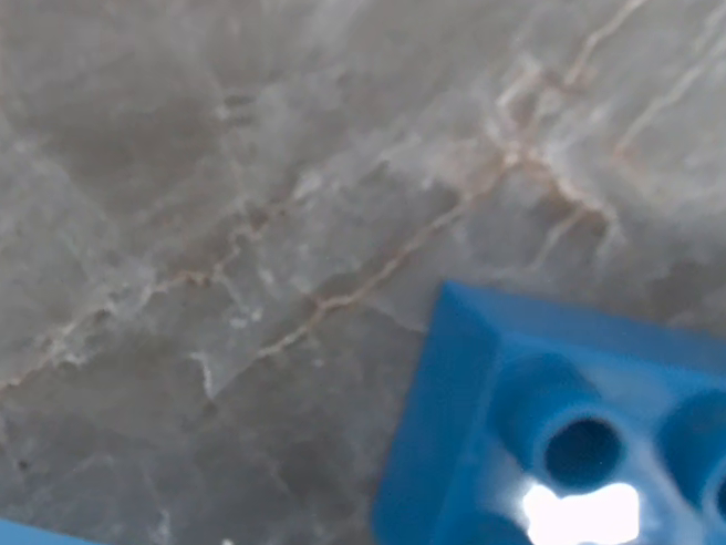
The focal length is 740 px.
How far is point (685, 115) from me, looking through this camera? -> 9.6cm
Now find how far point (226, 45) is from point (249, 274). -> 2.5cm
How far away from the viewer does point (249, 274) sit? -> 8.9cm
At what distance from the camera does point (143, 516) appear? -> 9.4cm
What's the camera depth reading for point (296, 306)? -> 9.2cm
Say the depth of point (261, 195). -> 8.7cm
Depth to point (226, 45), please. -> 8.2cm
